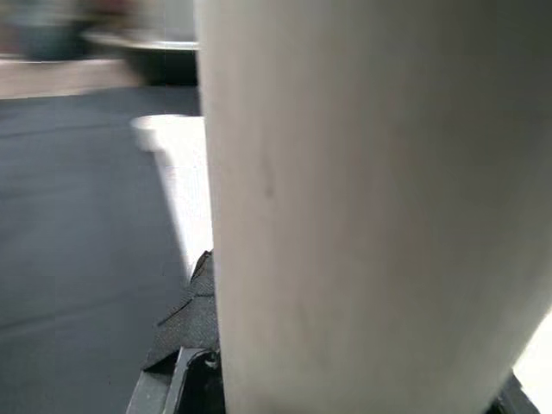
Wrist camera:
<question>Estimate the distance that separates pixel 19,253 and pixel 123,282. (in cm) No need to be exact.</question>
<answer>9 cm</answer>
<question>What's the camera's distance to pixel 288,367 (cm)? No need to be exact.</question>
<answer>6 cm</answer>
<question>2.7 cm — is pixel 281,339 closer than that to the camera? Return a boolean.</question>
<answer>false</answer>
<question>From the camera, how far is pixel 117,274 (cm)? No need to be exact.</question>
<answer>25 cm</answer>
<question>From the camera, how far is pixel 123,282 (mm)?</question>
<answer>250 mm</answer>
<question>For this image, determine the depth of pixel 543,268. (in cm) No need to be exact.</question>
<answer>5 cm</answer>
